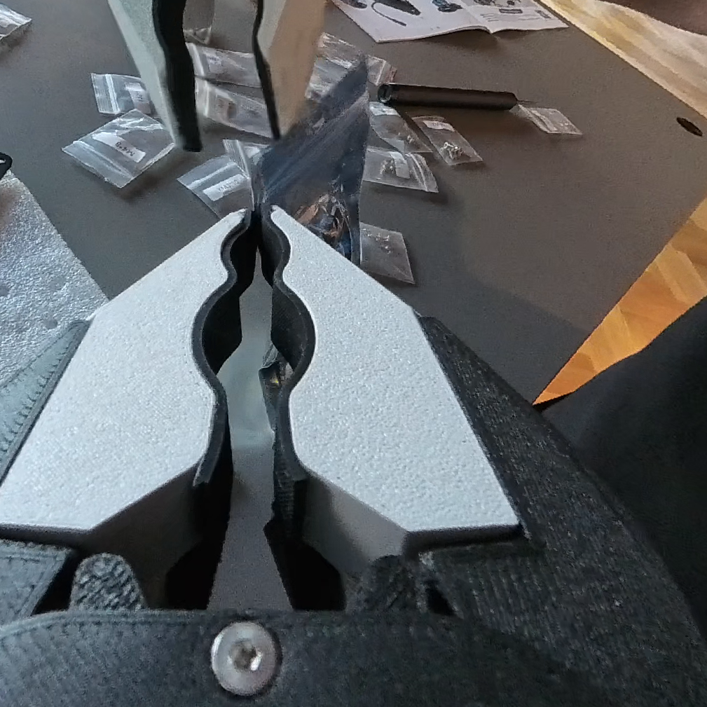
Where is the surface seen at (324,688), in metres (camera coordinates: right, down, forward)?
(-0.003, 0.028, 0.054)

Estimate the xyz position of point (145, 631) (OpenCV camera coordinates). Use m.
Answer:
(-0.020, 0.025, 0.054)

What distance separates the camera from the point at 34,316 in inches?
8.52

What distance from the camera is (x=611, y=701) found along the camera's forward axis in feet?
0.199

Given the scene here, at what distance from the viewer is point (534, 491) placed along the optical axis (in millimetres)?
76

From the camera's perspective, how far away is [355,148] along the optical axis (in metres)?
0.177

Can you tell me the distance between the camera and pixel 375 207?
366 mm

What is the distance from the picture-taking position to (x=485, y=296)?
36.7 cm

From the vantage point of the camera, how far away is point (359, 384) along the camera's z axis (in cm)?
8.6

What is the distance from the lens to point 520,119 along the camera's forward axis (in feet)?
1.764

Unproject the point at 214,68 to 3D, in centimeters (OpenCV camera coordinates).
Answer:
(-9.9, -20.6, 36.5)

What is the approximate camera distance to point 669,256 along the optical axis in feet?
9.631
